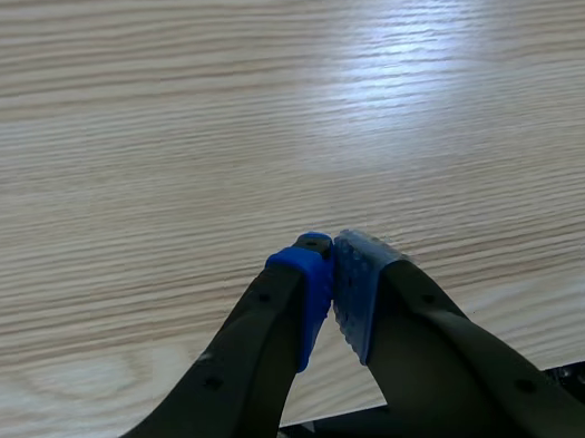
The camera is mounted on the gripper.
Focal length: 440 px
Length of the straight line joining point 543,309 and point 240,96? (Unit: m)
Around 0.141 metres, point to point.
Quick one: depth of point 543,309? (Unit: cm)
About 16.5 centimetres from the camera.
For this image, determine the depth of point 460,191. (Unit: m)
It's about 0.168 metres away.
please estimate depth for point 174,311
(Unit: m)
Roughly 0.151 metres.
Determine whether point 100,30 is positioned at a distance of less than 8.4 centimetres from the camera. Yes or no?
No
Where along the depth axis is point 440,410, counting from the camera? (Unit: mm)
Estimated at 78 millimetres.
